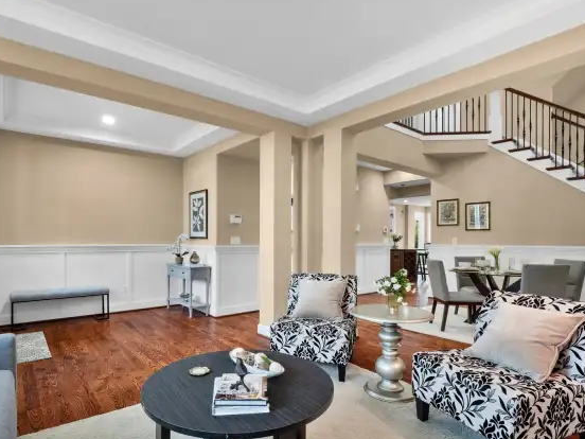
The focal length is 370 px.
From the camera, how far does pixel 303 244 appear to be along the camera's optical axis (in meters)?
4.75

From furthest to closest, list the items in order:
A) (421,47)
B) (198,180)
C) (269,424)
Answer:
(198,180) > (421,47) > (269,424)

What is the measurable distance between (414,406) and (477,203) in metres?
5.17

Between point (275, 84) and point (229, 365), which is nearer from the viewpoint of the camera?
point (229, 365)

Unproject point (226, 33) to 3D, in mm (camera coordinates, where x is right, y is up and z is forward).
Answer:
(-522, 1452, 2865)

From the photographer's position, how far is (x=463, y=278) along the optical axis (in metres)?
5.75

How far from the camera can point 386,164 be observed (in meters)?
6.28

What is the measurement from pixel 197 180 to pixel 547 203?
5.70 metres

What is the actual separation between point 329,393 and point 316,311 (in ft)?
5.18

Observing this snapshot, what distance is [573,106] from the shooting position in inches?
259

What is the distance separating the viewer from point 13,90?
12.4 feet

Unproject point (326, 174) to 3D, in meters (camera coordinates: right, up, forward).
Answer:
(0.41, 0.54, 4.44)

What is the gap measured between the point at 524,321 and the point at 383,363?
3.55 ft

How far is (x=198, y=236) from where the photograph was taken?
5996mm

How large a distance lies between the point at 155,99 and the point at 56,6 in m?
0.99

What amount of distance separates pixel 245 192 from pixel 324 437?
4.28m

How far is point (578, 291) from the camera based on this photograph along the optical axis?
497cm

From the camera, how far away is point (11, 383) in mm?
1847

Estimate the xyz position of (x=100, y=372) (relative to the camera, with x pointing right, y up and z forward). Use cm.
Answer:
(-173, -137, 320)

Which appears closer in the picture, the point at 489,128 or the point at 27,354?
the point at 27,354

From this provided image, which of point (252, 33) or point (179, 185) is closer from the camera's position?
point (252, 33)

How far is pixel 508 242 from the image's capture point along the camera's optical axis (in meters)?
6.54

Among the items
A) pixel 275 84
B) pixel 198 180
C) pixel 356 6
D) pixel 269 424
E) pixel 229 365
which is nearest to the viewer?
pixel 269 424
